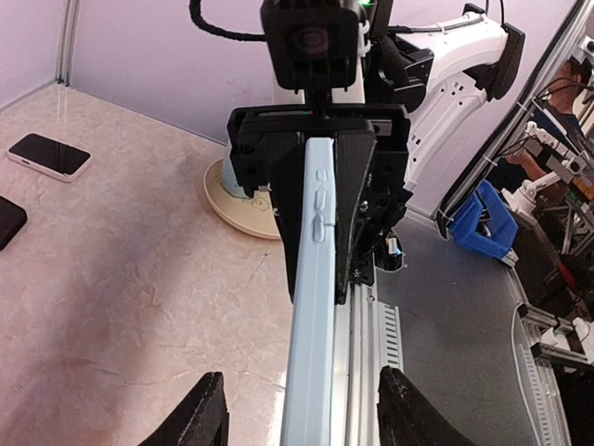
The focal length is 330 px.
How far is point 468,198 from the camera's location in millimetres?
717

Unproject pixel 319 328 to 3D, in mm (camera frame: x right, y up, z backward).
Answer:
(6, -29, -88)

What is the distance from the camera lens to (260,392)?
0.323 meters

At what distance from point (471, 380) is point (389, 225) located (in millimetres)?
297

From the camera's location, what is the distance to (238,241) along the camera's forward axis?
475 millimetres

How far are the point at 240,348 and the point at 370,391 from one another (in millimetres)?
172

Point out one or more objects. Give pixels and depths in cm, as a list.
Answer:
- case (311, 307): 9.2 cm

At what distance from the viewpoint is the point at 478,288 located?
0.637 meters

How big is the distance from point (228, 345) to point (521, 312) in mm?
674

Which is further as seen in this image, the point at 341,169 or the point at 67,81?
the point at 67,81

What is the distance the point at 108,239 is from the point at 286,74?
0.358m

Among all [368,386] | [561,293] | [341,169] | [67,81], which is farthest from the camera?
[561,293]

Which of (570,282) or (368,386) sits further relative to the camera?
(570,282)

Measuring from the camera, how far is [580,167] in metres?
0.586

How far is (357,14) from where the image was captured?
97 mm

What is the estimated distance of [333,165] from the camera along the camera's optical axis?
135 millimetres

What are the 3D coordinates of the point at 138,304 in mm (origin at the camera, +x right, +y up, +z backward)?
(-183, -92, -338)

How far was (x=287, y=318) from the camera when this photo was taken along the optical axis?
0.410 metres
